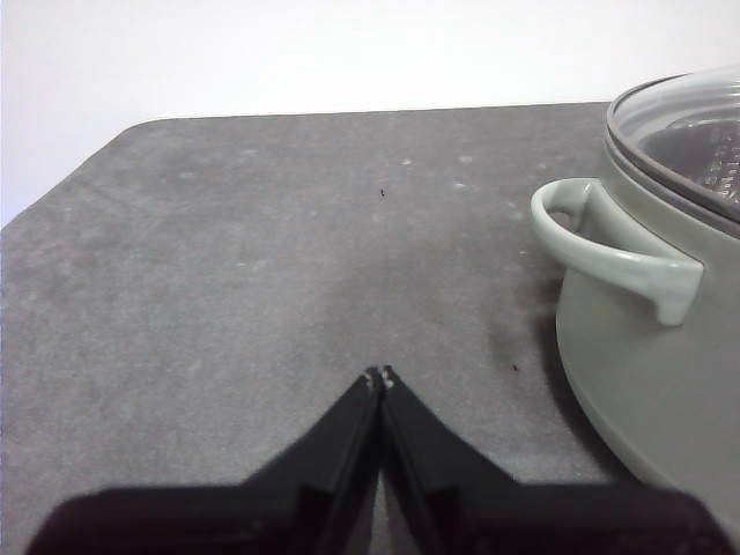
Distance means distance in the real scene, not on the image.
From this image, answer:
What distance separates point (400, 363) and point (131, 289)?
0.21 m

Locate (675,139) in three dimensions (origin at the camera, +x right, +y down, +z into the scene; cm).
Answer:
(15.2, -7.1, 27.0)

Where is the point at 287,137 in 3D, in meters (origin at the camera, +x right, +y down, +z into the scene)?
(-0.114, -0.176, 0.653)

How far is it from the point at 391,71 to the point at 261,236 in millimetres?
377

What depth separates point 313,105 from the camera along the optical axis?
0.73m

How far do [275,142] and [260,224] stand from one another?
215mm

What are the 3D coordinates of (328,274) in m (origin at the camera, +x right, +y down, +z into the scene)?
(-0.037, -0.003, 0.388)

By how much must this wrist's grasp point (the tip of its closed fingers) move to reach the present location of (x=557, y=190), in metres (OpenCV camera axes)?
(0.074, -0.063, 0.084)

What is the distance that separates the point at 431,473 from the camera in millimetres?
81

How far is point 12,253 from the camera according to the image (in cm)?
43.1

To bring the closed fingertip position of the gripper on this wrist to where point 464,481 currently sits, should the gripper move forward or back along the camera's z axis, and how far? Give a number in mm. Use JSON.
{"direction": "back", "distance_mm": 54}

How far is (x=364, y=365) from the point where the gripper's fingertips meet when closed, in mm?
175

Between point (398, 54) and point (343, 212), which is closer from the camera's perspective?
point (343, 212)

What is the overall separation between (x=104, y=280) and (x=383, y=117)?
1.431 feet

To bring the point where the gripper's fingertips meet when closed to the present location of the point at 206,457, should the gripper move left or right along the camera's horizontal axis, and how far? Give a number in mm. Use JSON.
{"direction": "left", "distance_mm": 84}

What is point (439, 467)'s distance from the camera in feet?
0.27

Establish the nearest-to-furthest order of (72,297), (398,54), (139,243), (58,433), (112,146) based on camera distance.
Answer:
(58,433) → (72,297) → (139,243) → (112,146) → (398,54)

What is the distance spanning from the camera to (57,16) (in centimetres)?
66.0

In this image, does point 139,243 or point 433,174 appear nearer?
point 139,243

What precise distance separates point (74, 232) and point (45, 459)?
0.846ft

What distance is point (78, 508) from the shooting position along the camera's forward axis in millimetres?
55

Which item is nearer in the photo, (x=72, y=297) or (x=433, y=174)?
(x=72, y=297)

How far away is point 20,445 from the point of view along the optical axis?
0.27 metres

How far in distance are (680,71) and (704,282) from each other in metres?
0.69

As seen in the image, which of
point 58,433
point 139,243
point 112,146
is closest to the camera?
point 58,433

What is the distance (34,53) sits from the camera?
2.239ft

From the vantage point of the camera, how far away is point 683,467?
0.650 feet
